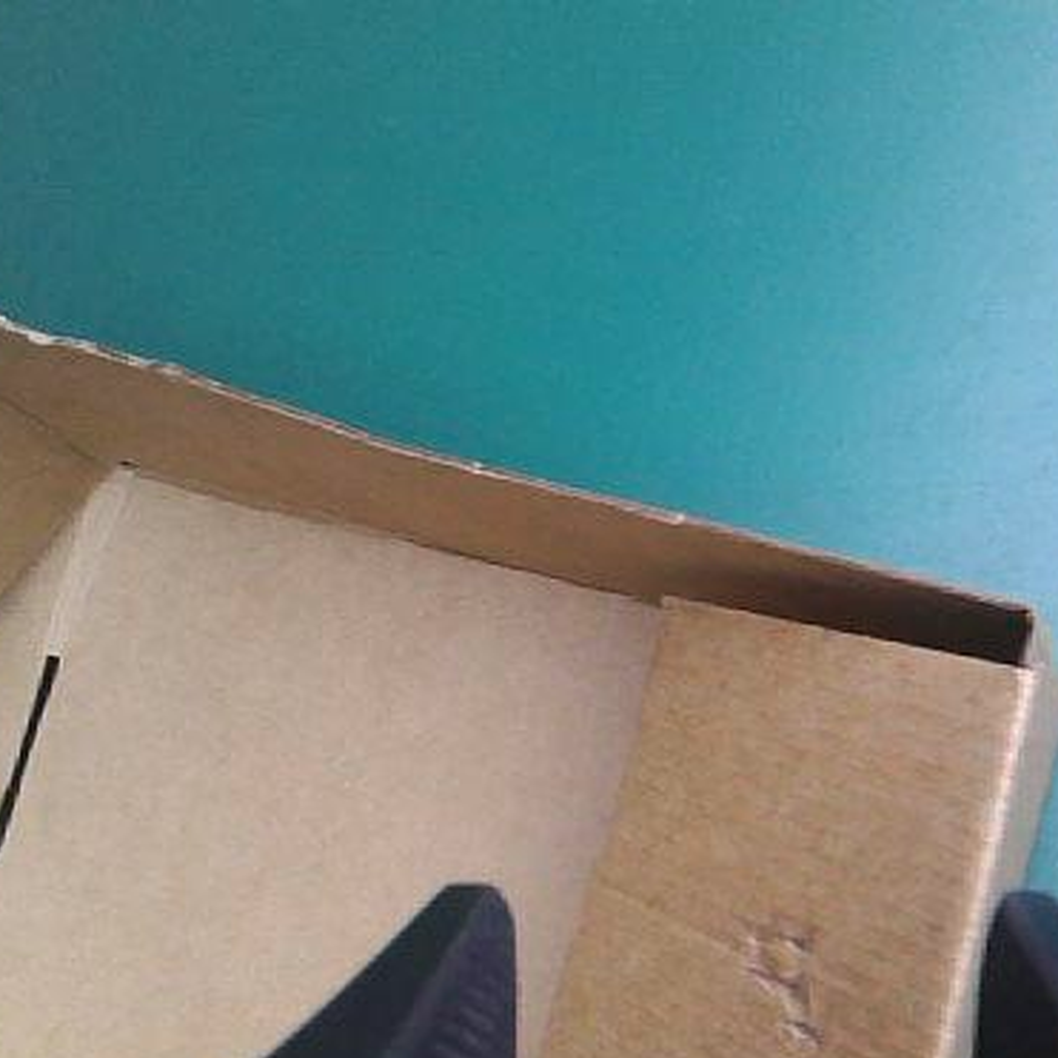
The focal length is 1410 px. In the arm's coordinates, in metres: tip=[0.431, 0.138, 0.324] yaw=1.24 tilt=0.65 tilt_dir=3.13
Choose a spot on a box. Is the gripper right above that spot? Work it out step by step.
Box: at (209, 671)
Spot straight below the gripper: (911, 988)
Gap right in the image ≈ -0.213 m
Gap up in the image ≈ 0.085 m
Image right, in the arm's axes = (cos(yaw), sin(yaw)) = (cos(1.24), sin(1.24)) = (0.325, 0.946)
Image up, in the arm's axes = (-sin(yaw), cos(yaw)) = (-0.946, 0.325)
Move = gap right × image right + gap up × image up = -0.213 × (0.325, 0.946) + 0.085 × (-0.946, 0.325) = (-0.150, -0.174) m
New position = tip + move = (0.431, 0.138) + (-0.150, -0.174) = (0.281, -0.036) m
Length of the move = √((-0.150)² + (-0.174)²) = 0.230 m
Lined up (within 0.02 m)? 0.230 ≥ 0.02, so no
